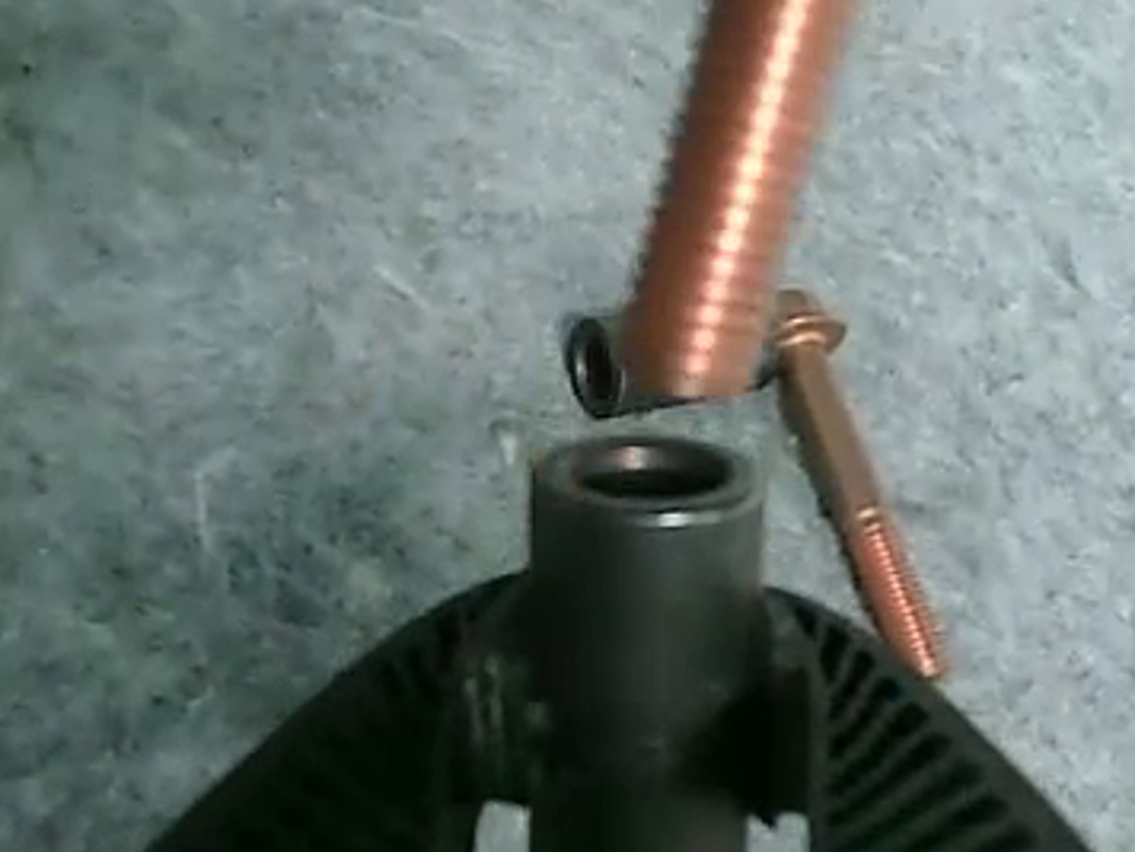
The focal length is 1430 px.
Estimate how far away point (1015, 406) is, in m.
0.296
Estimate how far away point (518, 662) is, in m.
0.114
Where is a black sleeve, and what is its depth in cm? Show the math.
Location: (642, 697)
Endpoints: (467, 678), (773, 678)
Span in pixels = 773 - 467 = 306 px
Actual span ≈ 2.5 cm
Depth = focal length * actual span / span in pixels = 1430 * 2.5 / 306 = 11.7 cm
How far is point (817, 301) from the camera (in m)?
0.267
